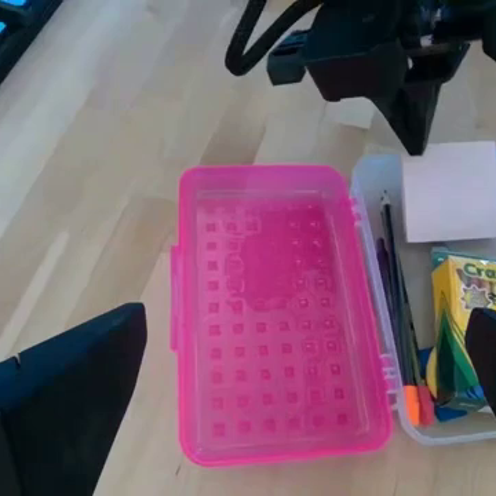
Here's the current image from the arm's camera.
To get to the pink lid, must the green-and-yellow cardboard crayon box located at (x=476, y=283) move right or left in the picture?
Left.
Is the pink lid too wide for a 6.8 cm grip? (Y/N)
Y.
